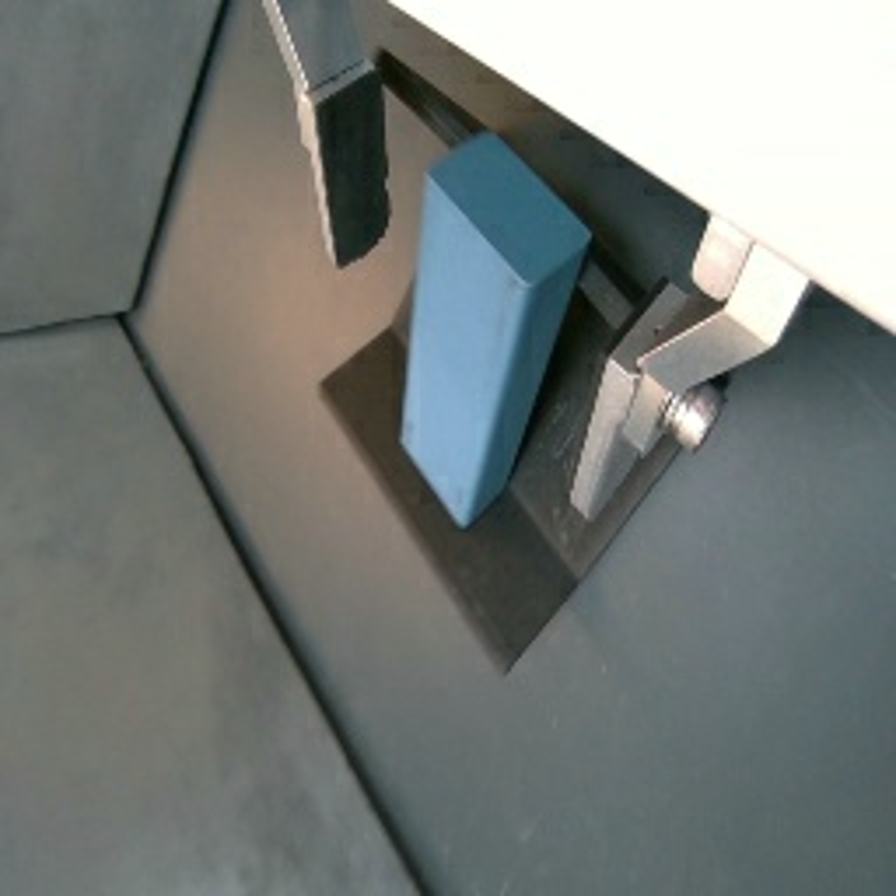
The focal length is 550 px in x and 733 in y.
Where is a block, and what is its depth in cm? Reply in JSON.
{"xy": [502, 257], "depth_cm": 13.5}
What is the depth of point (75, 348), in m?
0.371
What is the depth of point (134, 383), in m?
0.362
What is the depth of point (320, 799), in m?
0.279
